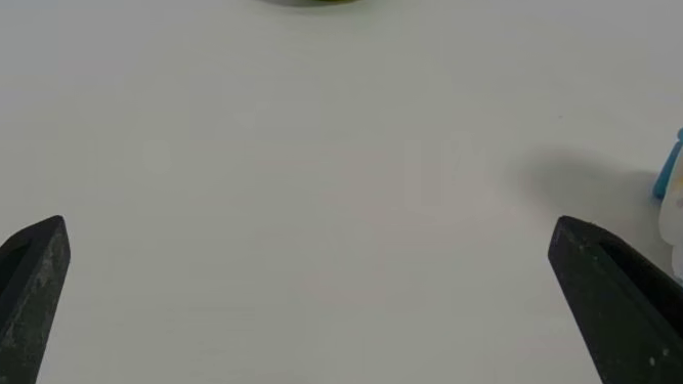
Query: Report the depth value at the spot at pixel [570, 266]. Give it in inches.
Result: About 4.9 in from the camera.
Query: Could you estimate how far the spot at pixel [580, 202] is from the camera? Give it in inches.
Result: 13.9 in.
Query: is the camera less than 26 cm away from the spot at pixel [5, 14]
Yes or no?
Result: no
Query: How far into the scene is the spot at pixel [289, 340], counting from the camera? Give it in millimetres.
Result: The depth is 268 mm.
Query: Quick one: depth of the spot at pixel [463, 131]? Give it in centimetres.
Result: I'd estimate 39.5 cm.
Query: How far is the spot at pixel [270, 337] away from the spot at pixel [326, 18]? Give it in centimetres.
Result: That's roughly 29.6 cm.
